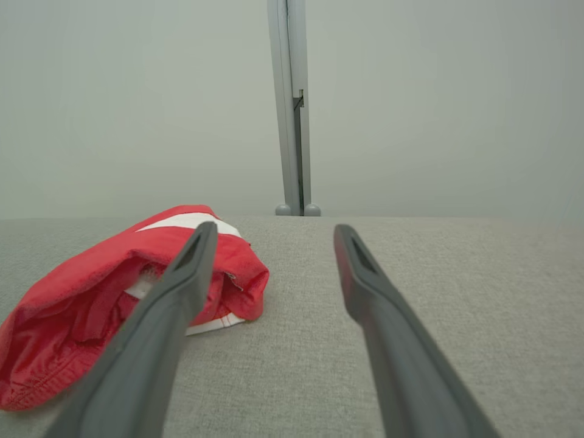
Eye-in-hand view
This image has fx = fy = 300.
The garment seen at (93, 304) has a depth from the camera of 19 centimetres.
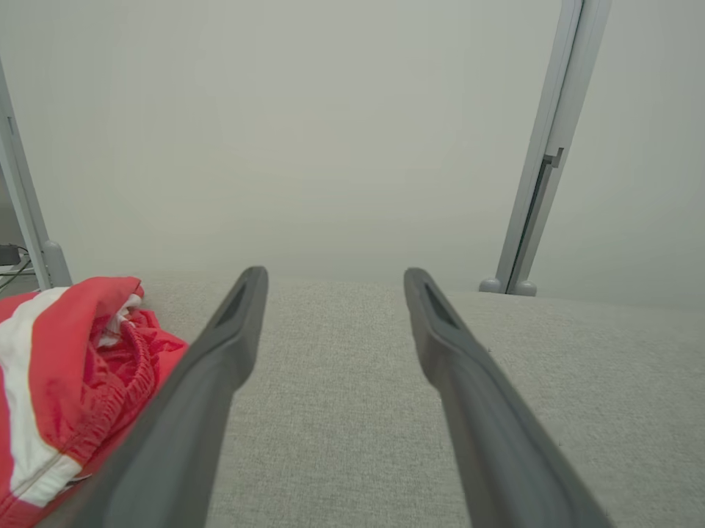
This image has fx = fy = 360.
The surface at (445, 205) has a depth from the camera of 66 centimetres.
